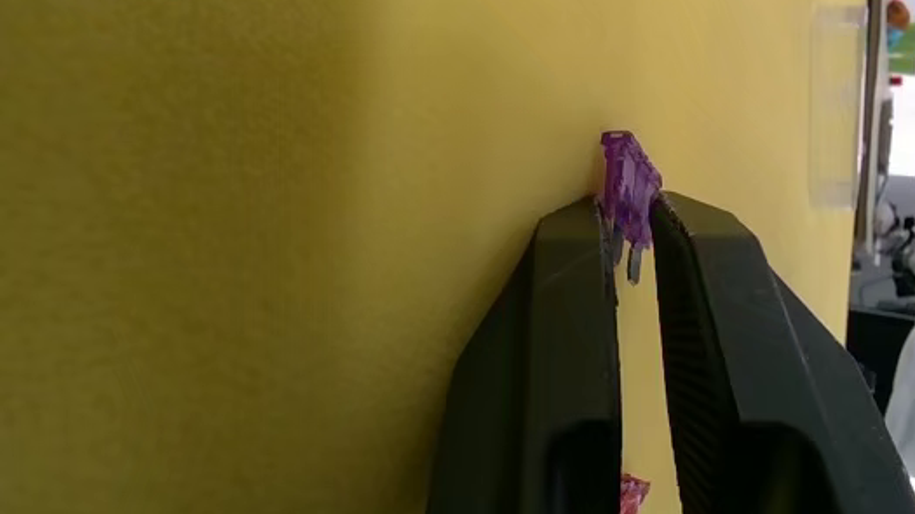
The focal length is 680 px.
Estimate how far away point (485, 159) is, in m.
0.080
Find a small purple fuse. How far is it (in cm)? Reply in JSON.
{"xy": [633, 183], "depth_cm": 10.1}
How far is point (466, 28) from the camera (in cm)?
7.7
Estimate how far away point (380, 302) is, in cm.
6.7
